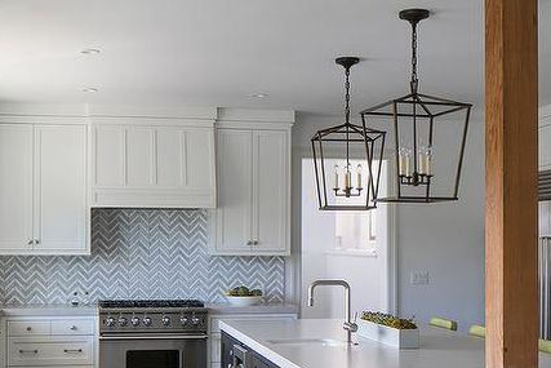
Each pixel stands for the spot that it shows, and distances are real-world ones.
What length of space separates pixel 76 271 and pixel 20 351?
3.04 feet

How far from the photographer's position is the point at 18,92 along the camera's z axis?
21.4ft

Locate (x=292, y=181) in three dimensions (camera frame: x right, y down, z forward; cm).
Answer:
(14, -2, 768)

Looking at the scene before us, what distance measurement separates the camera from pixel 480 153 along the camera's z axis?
8084 mm

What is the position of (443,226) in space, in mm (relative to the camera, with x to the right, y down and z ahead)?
(1458, 371, 7913)

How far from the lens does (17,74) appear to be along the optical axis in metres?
5.82

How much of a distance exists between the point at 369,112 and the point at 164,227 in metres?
3.81

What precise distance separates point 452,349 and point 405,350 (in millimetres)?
235

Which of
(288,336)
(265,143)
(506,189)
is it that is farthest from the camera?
(265,143)

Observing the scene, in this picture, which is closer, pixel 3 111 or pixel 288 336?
pixel 288 336

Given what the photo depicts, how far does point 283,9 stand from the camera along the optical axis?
13.8ft

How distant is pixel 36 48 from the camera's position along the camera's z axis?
199 inches

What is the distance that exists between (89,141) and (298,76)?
1.98 m

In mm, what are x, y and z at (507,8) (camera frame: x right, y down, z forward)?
(916, -692, 3622)

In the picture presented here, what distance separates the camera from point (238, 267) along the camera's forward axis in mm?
7657

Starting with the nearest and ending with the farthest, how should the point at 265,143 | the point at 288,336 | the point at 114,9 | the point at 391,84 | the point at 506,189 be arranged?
1. the point at 506,189
2. the point at 114,9
3. the point at 288,336
4. the point at 391,84
5. the point at 265,143

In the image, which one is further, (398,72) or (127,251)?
(127,251)

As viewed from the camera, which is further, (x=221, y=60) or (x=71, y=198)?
(x=71, y=198)

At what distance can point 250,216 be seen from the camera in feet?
24.1

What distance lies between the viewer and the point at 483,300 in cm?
802

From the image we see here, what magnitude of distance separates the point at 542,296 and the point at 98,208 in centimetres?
359

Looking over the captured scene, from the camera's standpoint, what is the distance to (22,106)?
7002 millimetres

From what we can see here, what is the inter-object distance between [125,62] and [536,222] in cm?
279
